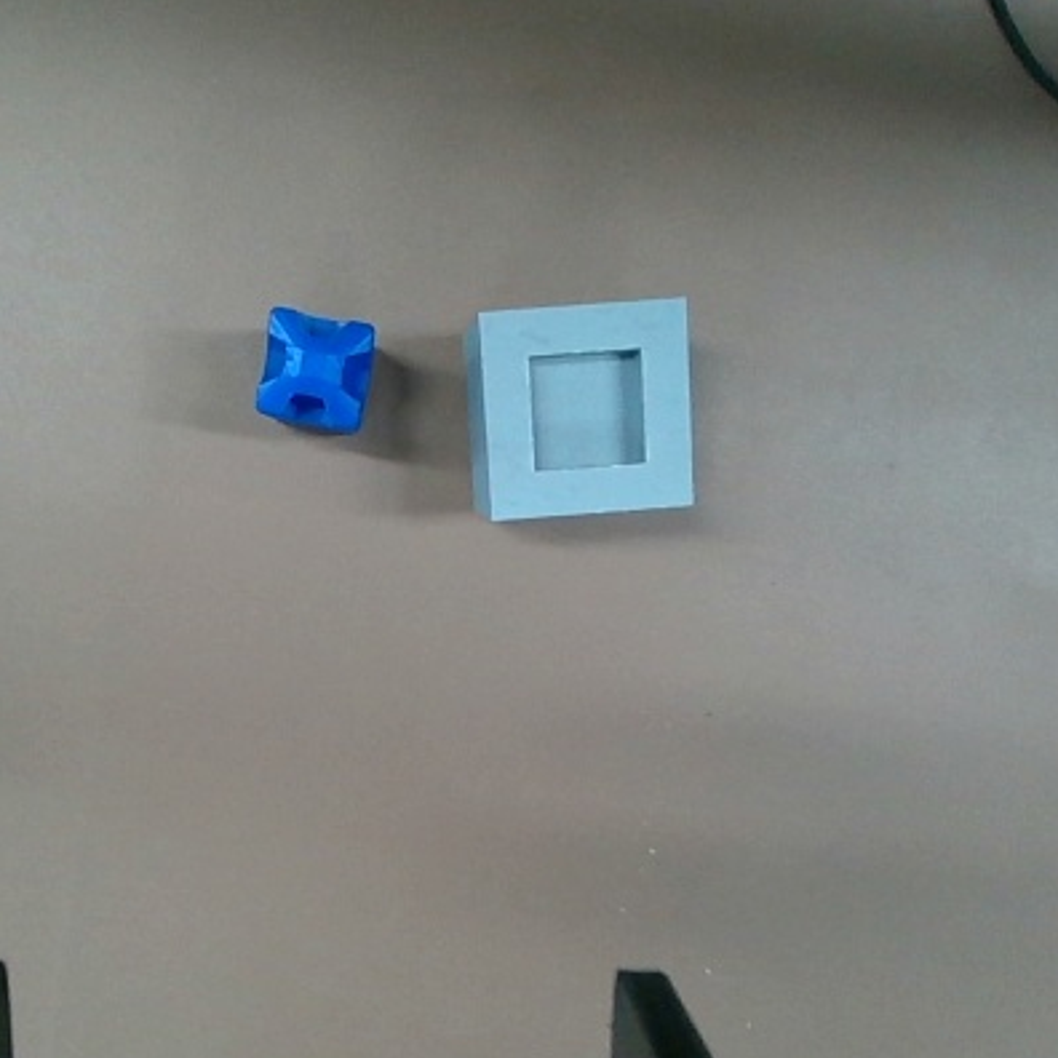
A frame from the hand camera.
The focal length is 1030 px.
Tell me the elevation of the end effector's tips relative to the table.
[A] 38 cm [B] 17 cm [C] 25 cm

[A] 38 cm

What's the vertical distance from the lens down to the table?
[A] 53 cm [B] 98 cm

[A] 53 cm

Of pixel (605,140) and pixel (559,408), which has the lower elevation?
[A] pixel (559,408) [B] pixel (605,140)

[B] pixel (605,140)

